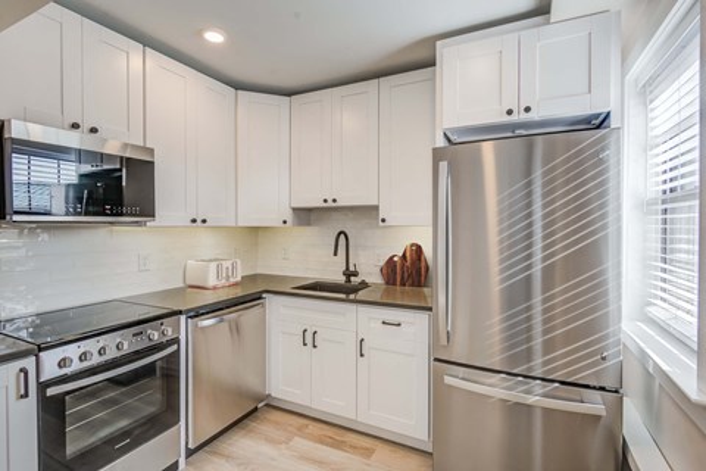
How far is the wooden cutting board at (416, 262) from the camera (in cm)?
274.6
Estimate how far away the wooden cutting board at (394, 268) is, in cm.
281.4
